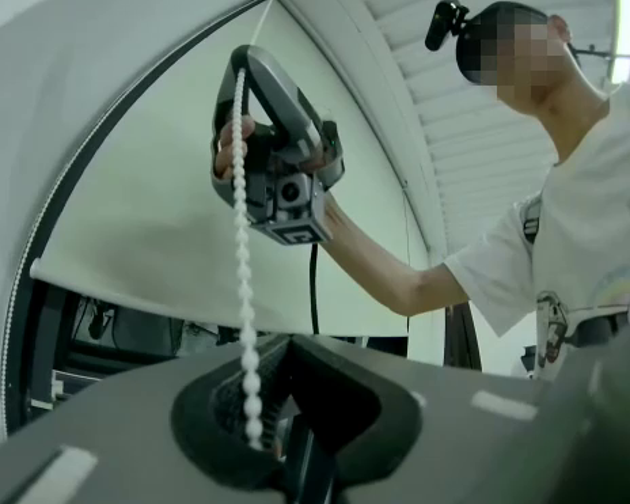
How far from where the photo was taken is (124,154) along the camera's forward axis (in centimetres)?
17.4

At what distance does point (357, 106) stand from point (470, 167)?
1401mm

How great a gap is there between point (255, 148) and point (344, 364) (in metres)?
0.195

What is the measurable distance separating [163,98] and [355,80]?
1.072 m

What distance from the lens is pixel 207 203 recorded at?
0.276m

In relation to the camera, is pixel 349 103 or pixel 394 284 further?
pixel 349 103

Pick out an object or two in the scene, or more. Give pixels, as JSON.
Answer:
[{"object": "bead chain", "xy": [245, 257]}]

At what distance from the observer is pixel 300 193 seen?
17.5 centimetres

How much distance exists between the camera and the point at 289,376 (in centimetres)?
10.2

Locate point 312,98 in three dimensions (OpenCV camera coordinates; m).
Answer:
(0.005, -0.532, 0.604)

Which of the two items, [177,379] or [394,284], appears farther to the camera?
[394,284]

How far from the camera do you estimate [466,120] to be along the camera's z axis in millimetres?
1232

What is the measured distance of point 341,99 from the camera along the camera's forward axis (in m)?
0.838

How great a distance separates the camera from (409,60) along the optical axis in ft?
3.042

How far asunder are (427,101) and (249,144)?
164.0cm

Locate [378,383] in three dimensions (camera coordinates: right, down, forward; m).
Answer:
(0.022, 0.044, 0.062)

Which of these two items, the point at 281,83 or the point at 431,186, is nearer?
the point at 281,83

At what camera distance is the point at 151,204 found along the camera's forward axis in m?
0.208
